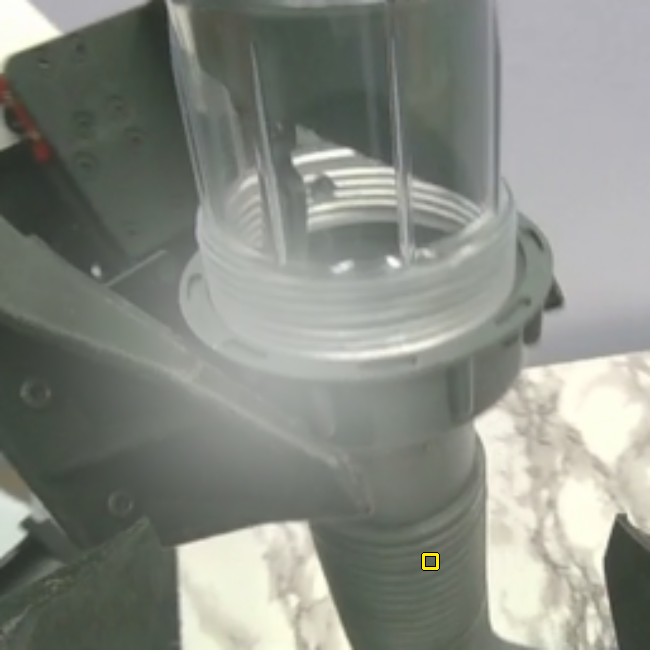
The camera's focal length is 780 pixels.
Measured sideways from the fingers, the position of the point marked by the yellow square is 1.0cm to the right.
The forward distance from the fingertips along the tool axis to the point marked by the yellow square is 1.5cm.
